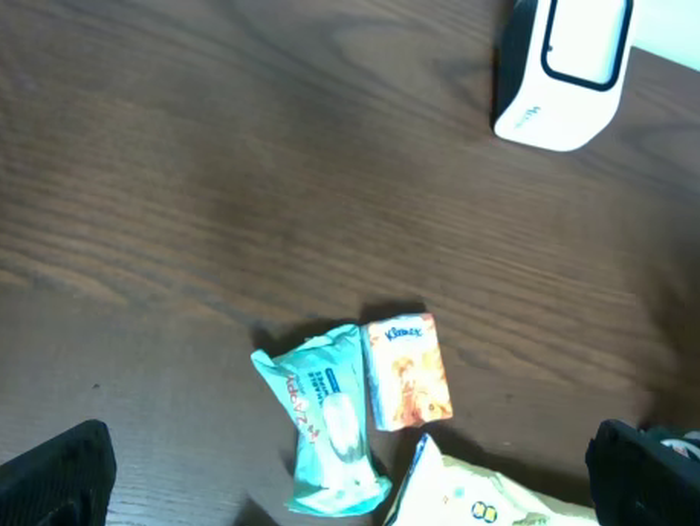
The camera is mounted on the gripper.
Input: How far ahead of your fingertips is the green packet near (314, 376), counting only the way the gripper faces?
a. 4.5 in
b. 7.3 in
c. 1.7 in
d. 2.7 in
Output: b
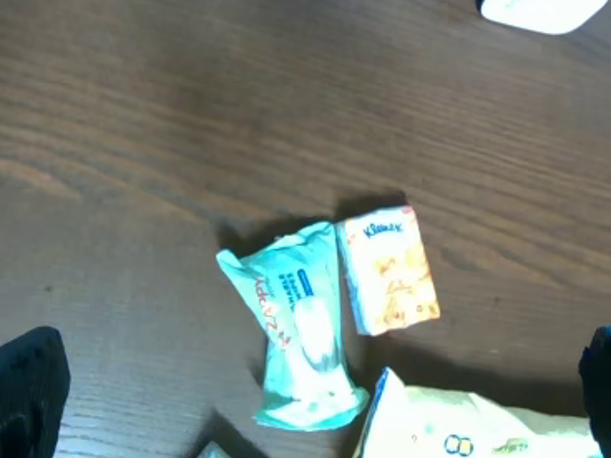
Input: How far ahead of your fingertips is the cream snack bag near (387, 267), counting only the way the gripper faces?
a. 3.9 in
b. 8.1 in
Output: b
